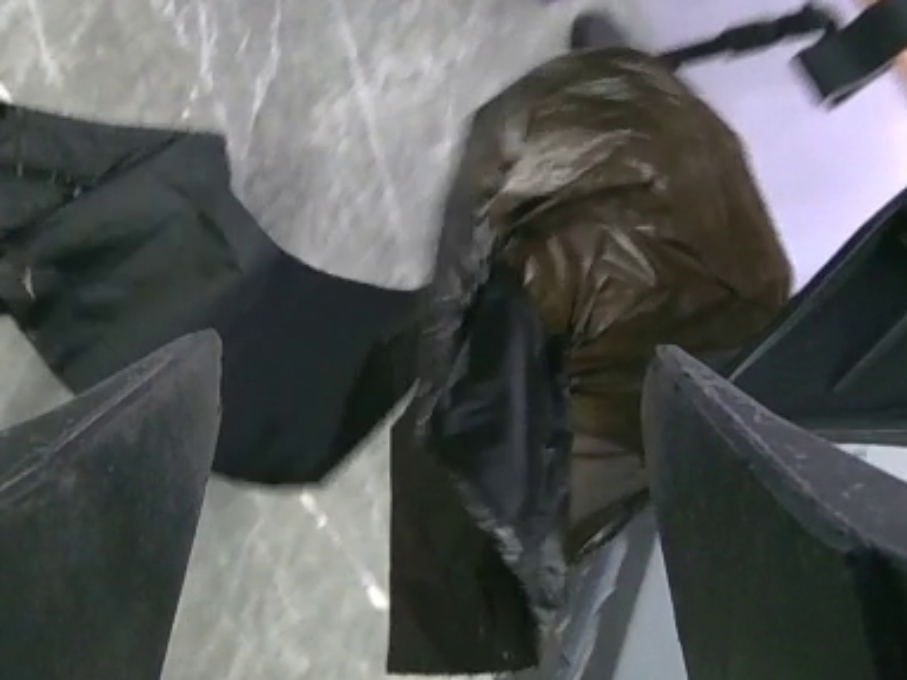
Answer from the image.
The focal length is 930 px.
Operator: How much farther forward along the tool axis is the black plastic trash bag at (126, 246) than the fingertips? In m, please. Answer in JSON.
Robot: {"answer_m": 0.158}
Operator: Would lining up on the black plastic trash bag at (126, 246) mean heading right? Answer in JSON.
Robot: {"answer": false}
